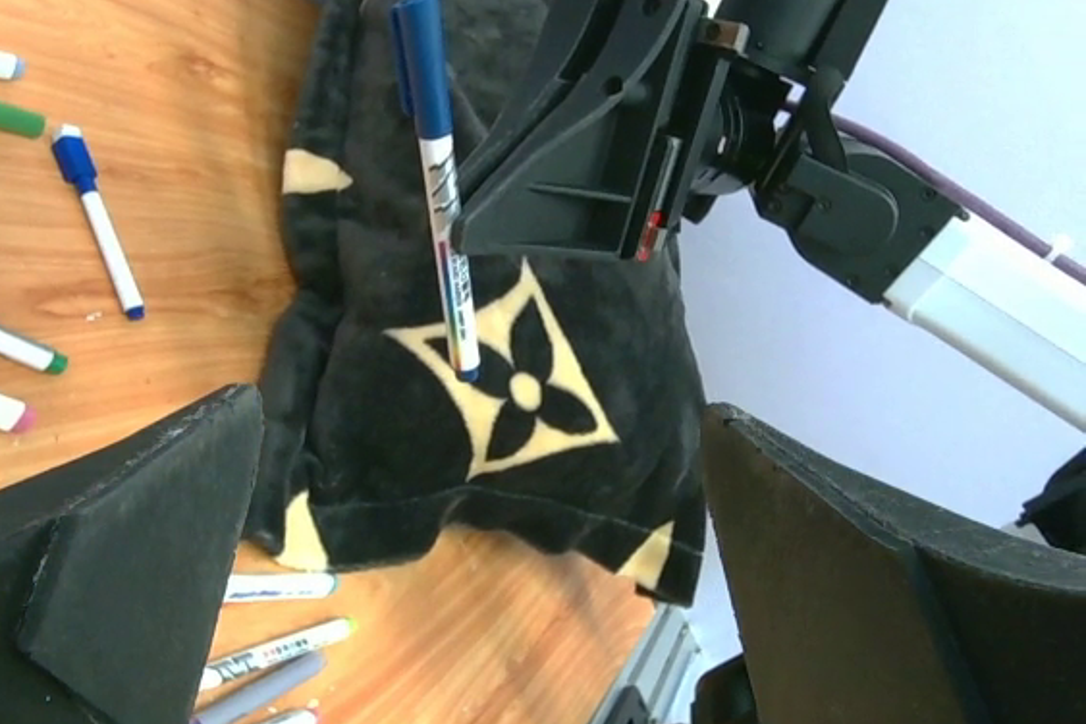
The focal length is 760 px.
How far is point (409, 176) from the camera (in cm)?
50.0
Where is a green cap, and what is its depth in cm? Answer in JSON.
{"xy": [8, 118], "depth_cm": 36.8}
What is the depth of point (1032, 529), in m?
0.419
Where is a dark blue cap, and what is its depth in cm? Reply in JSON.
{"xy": [419, 14], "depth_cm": 20.4}
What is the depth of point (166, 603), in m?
0.107
